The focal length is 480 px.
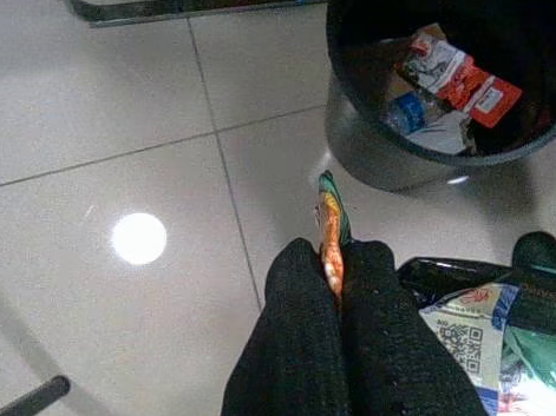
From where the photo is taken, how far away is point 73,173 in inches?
25.65

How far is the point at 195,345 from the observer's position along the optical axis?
2.051 feet

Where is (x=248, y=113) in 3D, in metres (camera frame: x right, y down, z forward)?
(-0.040, -0.128, 0.662)

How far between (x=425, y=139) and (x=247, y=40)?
0.281 m

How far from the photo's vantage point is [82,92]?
663mm

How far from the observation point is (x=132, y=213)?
2.117 feet

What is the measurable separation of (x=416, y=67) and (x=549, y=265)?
32.8 centimetres

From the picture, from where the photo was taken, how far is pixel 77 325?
2.054ft

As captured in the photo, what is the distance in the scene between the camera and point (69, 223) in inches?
25.32

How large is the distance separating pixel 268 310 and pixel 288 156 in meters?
0.588

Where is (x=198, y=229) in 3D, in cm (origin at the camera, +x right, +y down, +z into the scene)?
(-10.6, 2.9, 64.4)

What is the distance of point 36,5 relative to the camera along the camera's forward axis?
67.4 cm

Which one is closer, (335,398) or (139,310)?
(335,398)

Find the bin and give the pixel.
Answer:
[380,150]

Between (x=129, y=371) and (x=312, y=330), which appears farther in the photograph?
(x=129, y=371)

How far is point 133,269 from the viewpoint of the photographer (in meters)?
0.637

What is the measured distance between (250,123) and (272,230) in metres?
0.150

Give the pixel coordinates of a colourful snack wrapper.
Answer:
(522,402)
